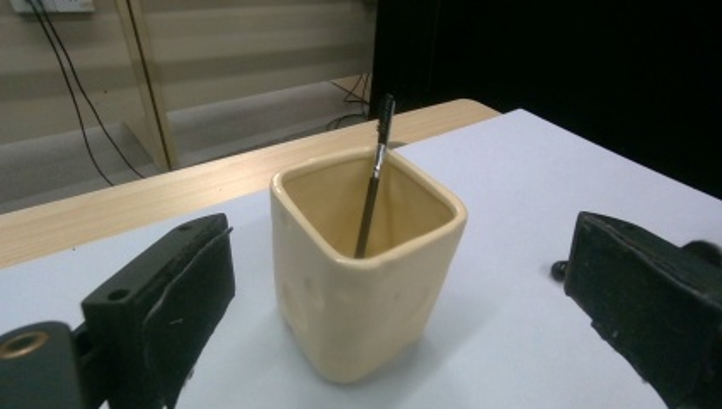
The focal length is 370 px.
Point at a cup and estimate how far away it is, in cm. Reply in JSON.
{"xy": [356, 302], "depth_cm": 16.3}
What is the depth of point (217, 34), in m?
1.280
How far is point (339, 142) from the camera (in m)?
0.483
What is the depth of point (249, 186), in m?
0.390
